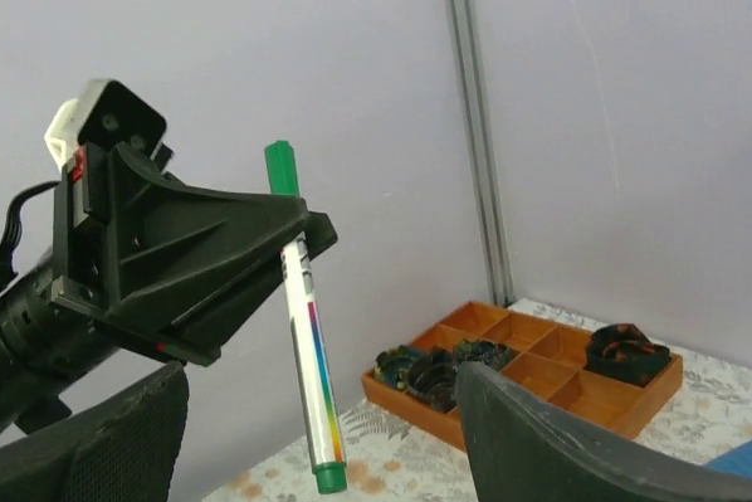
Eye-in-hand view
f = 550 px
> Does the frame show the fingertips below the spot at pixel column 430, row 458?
no
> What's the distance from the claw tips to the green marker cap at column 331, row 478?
3.4 centimetres
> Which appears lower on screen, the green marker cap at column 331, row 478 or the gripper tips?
the green marker cap at column 331, row 478
